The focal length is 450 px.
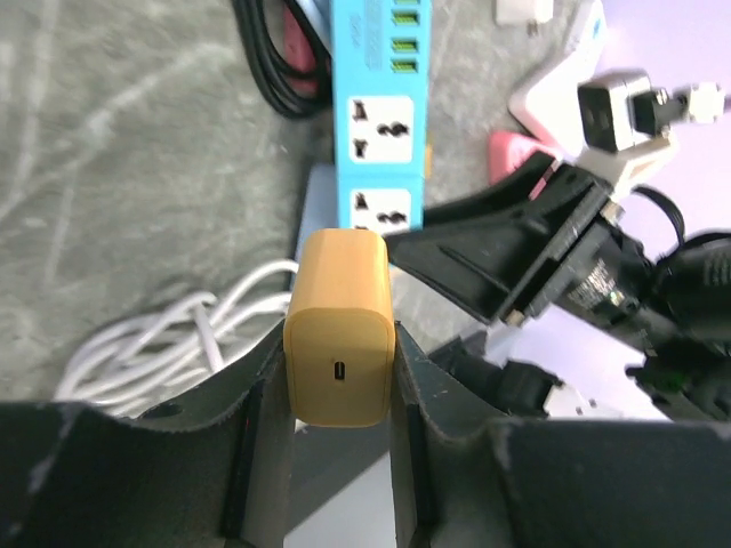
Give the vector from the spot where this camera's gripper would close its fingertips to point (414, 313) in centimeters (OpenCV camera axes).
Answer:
(6.5, 2.5, 38.1)

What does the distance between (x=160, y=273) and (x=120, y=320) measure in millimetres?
35

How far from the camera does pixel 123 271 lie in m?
0.251

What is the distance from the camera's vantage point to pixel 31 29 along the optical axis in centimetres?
19.1

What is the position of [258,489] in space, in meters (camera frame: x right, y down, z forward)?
(-0.019, 0.039, 0.081)

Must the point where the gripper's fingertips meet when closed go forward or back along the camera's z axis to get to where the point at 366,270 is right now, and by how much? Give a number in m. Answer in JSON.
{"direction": "back", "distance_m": 0.023}

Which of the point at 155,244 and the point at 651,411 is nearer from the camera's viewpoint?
the point at 155,244

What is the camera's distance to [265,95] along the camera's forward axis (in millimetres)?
288

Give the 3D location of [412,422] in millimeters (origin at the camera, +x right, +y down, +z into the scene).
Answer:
(8, 24, 73)

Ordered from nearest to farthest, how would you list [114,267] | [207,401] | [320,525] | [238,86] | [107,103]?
[207,401] < [107,103] < [114,267] < [238,86] < [320,525]

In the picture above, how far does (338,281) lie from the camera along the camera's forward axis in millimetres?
120

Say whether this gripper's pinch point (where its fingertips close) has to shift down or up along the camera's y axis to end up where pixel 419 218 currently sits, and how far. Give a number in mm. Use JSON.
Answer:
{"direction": "up", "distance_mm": 52}

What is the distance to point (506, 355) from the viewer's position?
2.757 feet

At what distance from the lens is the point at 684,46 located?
0.641m

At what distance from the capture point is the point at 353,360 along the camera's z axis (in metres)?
0.115

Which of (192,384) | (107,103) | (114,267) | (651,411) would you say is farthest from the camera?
(651,411)

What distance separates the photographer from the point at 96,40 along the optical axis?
0.689 feet

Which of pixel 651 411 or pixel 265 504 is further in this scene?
pixel 651 411

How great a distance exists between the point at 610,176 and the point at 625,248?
4.7cm

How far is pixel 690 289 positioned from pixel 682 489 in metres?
0.269

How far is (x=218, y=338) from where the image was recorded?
1.043 feet

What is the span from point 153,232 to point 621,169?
267mm

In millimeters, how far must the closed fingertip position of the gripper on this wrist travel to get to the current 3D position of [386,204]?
125

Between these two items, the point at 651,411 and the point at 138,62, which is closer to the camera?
the point at 138,62

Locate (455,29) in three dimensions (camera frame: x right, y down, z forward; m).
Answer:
(0.089, -0.242, 0.433)

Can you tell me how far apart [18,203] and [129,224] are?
5.2 centimetres
